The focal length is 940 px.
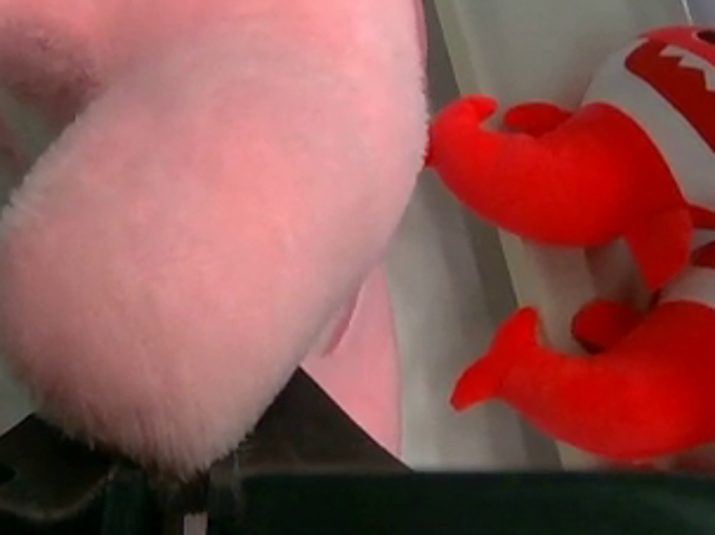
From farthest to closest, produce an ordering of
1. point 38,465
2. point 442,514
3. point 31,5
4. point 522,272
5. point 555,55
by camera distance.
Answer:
point 555,55
point 522,272
point 31,5
point 38,465
point 442,514

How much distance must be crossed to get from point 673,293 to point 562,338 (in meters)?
0.058

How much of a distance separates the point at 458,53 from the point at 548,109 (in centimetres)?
5.9

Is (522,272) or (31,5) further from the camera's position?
(522,272)

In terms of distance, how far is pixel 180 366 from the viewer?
8.2 centimetres

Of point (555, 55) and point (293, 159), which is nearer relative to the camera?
point (293, 159)

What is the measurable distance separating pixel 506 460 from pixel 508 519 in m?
0.519

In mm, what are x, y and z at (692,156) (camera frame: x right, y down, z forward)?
(154, -52, 451)

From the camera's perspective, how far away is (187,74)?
0.318ft

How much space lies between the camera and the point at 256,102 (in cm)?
9.5

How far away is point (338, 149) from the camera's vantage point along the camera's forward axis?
9.8cm

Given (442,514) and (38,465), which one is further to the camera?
(38,465)

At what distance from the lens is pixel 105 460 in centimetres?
7.9

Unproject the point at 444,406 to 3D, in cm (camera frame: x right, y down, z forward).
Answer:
(4.6, 7.4, 52.5)

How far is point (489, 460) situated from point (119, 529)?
1.592 ft

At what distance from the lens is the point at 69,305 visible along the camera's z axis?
0.081 m

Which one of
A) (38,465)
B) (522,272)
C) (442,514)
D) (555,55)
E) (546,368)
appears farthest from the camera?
(555,55)

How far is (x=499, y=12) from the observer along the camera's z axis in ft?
1.730

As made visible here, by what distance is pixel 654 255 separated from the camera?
0.455 m

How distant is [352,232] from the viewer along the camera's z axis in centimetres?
9.9

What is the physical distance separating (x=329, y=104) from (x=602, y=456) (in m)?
0.383

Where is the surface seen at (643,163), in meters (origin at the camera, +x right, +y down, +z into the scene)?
(0.132, -0.049, 0.451)
